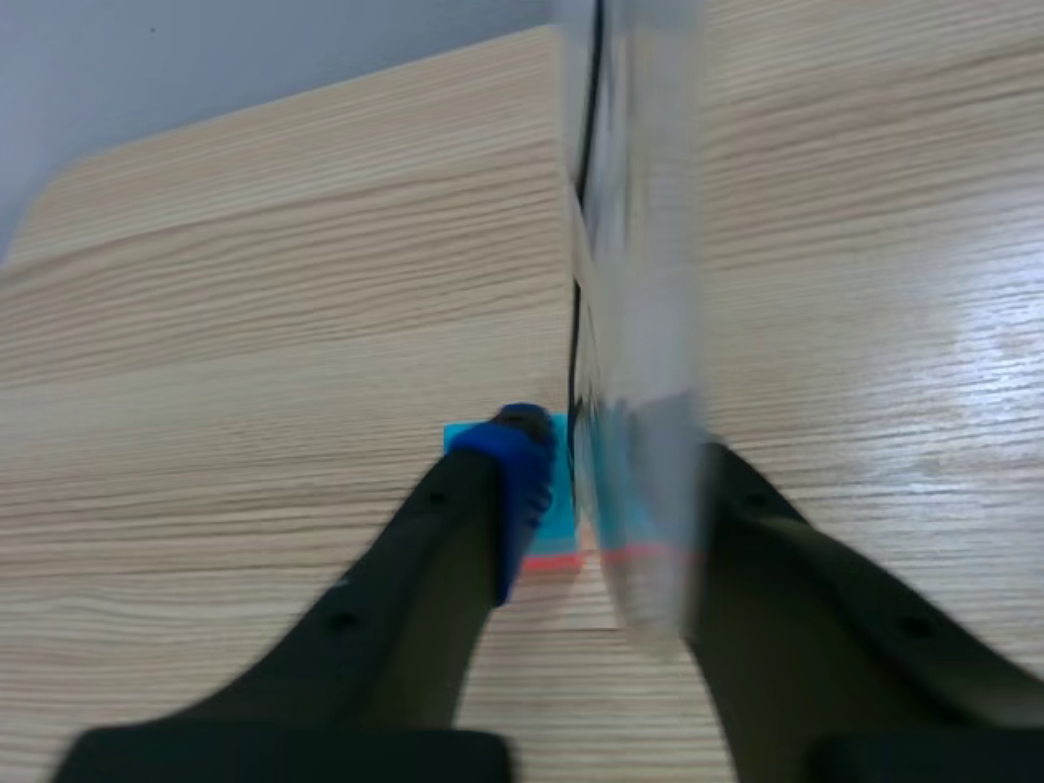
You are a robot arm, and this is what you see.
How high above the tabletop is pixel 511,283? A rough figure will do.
~0 inches
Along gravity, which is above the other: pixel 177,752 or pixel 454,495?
pixel 177,752
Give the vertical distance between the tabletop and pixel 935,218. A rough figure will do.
~0 inches
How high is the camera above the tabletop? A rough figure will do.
~7 inches
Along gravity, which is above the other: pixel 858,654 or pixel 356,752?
pixel 356,752
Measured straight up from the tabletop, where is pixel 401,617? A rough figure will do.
~4 inches
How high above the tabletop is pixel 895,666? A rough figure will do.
~4 inches
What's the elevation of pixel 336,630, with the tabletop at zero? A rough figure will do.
~4 inches
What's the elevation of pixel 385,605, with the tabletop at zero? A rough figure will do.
~4 inches
